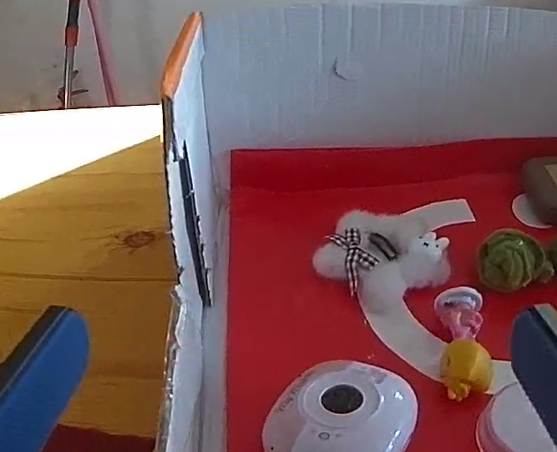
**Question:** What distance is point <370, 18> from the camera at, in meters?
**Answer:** 0.242

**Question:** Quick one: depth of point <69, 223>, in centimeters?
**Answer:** 29.6

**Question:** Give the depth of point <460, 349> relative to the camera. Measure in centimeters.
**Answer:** 19.1

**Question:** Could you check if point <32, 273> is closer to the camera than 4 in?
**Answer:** no

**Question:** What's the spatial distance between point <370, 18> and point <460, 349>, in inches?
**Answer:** 6.5

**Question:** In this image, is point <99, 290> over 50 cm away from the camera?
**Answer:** no

